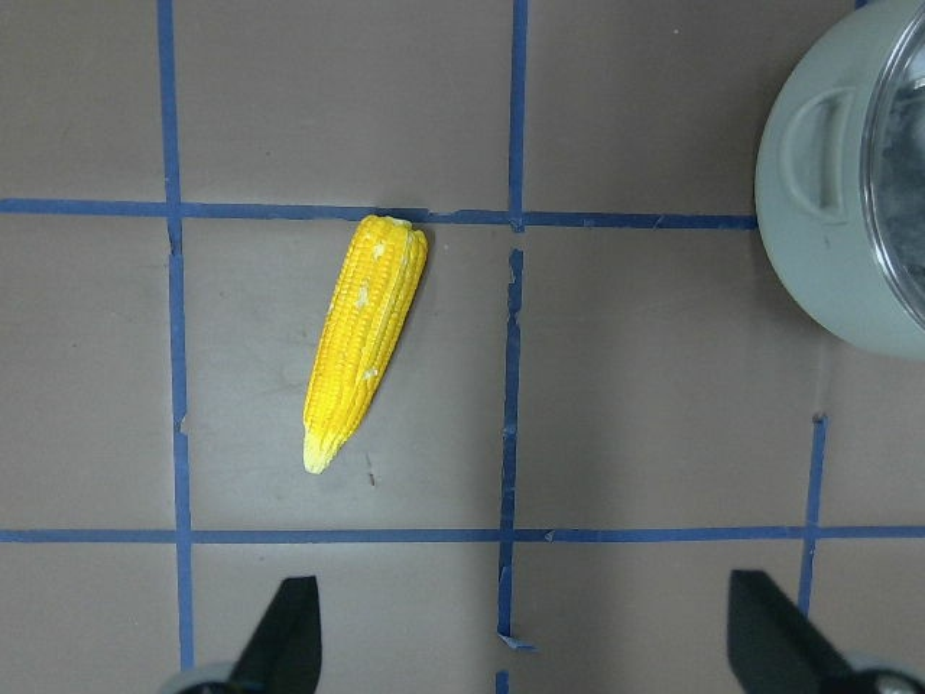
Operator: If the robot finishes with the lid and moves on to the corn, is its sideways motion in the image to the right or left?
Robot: Left
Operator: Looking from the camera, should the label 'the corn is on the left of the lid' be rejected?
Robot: No
